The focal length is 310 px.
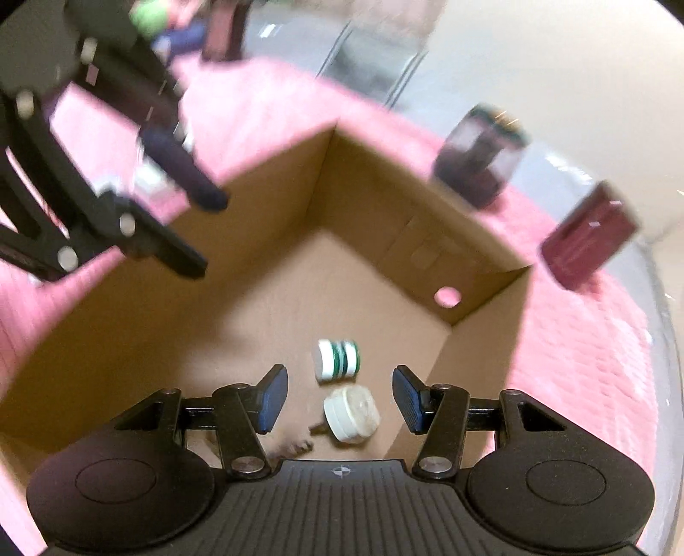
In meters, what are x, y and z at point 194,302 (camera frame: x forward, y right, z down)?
(0.256, -0.124, 0.005)

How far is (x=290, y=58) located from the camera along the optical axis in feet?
2.25

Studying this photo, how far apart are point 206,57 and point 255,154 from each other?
0.48 meters

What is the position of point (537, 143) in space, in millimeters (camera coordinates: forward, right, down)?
(907, 719, -552)

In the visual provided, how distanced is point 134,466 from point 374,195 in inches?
10.75

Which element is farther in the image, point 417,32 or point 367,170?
point 417,32

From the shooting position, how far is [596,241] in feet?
1.29

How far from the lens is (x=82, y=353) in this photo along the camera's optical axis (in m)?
0.15

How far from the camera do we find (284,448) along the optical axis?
230mm

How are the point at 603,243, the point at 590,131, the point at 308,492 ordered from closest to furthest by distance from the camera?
the point at 308,492 < the point at 603,243 < the point at 590,131

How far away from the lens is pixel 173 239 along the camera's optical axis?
115mm

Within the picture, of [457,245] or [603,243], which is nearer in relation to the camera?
[457,245]

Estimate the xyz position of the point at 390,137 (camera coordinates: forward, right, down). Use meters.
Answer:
(0.525, 0.093, -0.286)

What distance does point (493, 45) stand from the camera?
2.557 feet

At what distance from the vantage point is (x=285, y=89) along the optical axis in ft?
1.75

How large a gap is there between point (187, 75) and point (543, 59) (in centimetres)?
111.4

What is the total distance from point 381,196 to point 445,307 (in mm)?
133

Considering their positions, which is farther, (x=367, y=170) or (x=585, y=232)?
(x=585, y=232)

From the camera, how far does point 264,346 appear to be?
26.9cm

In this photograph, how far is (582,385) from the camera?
0.35 metres

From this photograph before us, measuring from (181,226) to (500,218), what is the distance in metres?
0.50

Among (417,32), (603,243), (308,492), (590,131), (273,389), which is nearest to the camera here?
(308,492)

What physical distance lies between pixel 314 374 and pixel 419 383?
163 mm
